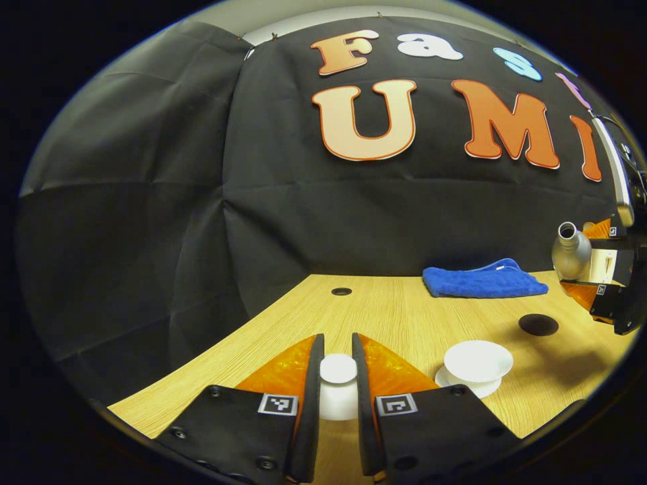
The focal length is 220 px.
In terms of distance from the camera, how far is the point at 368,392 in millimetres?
70

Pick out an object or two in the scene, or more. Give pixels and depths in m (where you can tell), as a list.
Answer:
- white teacup lid (337,370): 0.093 m
- folded blue cloth (484,281): 0.434 m
- table (387,316): 0.413 m
- bottle (570,250)
- open white teacup (478,361): 0.154 m
- dark round coaster (538,325)

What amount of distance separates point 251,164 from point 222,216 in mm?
214

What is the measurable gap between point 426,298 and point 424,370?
0.28m

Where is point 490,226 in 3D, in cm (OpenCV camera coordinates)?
(49.0, -5.6, 49.3)

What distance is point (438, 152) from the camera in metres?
0.49

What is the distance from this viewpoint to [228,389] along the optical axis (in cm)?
6.1

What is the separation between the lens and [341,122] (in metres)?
0.56

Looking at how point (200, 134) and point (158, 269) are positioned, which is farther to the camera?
point (200, 134)

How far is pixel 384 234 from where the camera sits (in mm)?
614

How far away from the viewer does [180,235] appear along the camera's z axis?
0.47 metres

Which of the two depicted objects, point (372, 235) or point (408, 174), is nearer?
point (408, 174)

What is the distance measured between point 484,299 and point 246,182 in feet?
2.58

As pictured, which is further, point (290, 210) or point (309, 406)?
point (290, 210)

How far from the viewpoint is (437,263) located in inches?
23.12

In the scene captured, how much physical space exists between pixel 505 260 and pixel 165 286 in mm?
965

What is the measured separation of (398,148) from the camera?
0.53 meters

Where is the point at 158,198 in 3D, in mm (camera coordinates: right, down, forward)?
(-398, -122, 398)
